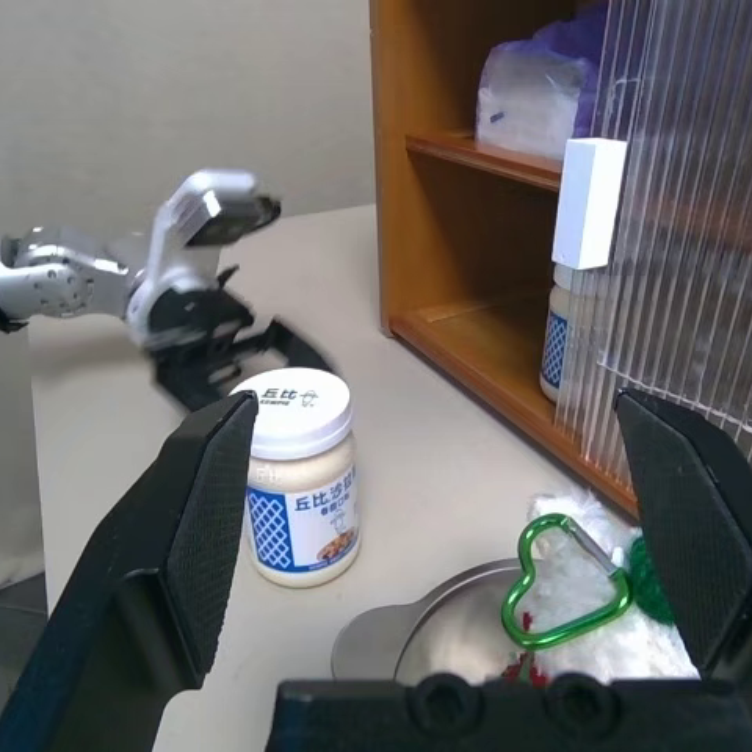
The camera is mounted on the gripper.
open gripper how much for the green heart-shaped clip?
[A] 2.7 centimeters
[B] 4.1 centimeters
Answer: [B] 4.1 centimeters
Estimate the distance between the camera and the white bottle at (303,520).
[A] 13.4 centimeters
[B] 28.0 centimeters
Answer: [B] 28.0 centimeters
